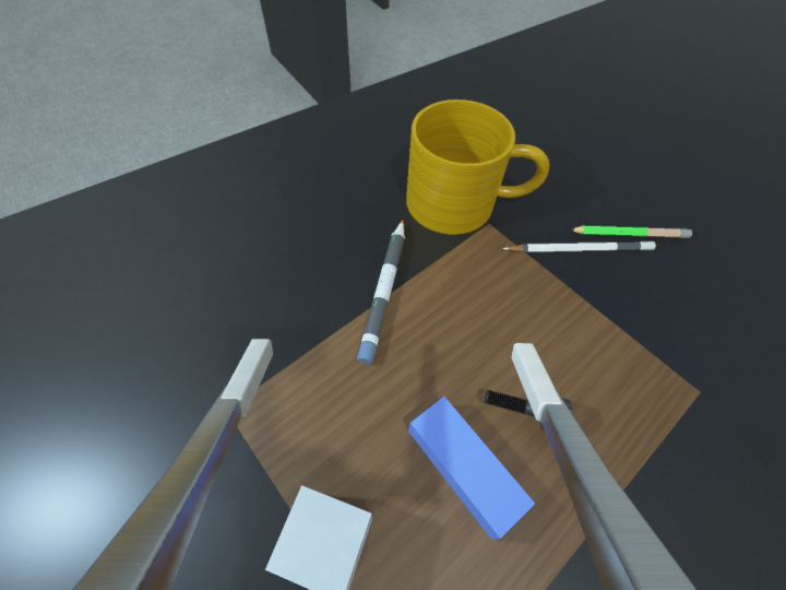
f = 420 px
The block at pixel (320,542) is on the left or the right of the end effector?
Left.

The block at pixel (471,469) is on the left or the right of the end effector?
Right.

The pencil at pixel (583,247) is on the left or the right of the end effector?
Right.

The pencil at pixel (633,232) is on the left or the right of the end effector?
Right.

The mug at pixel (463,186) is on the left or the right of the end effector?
Right.

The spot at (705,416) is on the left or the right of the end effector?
Right.

